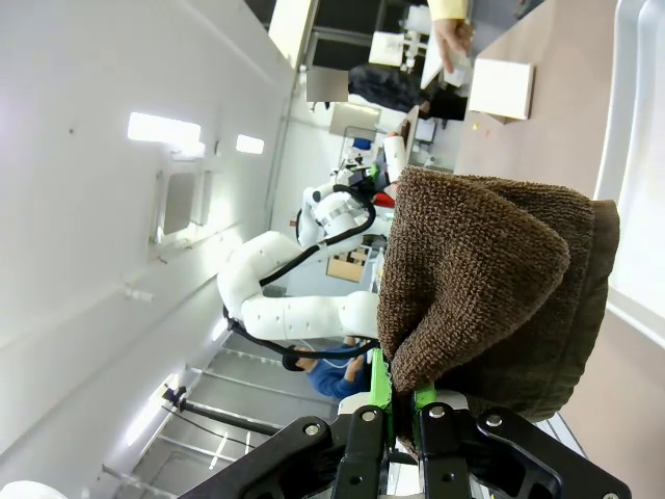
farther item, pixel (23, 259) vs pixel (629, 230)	Pixel (23, 259).
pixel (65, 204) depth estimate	1.74 metres.
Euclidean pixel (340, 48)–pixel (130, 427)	6.01 metres.
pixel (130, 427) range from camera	2.82 metres.
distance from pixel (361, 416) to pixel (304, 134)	6.02 metres.
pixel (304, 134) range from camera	5.76 metres.
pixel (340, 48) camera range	5.58 metres.
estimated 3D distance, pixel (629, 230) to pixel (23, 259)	2.18 metres.
